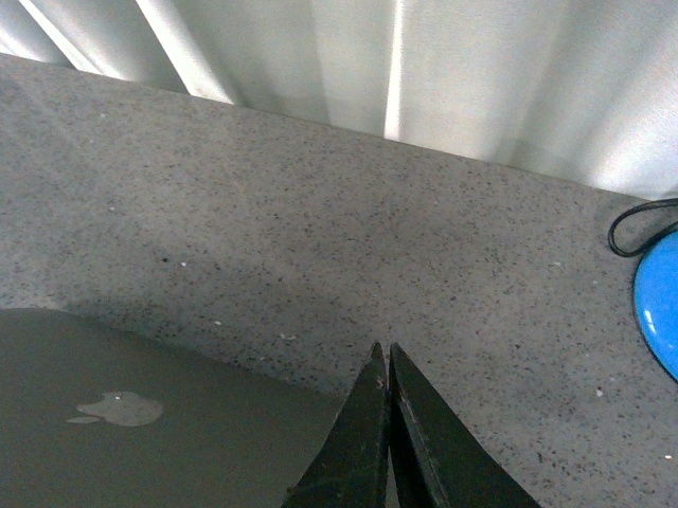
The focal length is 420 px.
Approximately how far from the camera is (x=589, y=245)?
303mm

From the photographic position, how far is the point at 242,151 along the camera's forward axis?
0.364 meters

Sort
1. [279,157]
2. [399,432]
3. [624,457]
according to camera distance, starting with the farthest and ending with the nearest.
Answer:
[279,157] > [624,457] > [399,432]

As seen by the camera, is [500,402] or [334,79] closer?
[500,402]

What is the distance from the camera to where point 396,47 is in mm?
268

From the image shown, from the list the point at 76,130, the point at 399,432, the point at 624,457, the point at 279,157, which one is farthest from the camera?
the point at 76,130

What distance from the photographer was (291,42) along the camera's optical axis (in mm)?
357

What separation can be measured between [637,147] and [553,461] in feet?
0.700

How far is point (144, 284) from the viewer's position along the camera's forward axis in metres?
0.318

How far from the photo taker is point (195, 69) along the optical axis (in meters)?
0.360

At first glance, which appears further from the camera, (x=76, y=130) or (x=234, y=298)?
(x=76, y=130)

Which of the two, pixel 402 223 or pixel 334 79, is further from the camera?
pixel 334 79

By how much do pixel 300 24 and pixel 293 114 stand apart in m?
0.100

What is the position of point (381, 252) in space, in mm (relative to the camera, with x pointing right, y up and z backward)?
(31, 5, -313)

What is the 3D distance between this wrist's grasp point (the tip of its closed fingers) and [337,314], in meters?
0.197

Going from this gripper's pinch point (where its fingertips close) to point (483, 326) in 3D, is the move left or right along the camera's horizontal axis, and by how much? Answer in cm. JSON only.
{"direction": "right", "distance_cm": 8.9}

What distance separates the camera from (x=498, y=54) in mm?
252

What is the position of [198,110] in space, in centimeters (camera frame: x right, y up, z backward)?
(-13.1, 13.8, -38.9)

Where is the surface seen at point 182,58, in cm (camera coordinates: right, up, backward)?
(-13.2, 16.8, -35.1)

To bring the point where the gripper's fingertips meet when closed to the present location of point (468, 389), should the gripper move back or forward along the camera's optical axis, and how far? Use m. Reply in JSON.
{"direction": "forward", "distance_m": 0.168}

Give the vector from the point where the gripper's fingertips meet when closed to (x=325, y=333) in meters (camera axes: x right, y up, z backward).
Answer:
(-0.017, -0.029, -0.191)

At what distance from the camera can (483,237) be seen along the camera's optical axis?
31.2 cm

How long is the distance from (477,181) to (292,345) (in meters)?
0.190

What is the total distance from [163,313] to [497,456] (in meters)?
0.243

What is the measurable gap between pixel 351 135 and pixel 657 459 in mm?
307

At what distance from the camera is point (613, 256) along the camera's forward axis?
29.7 centimetres
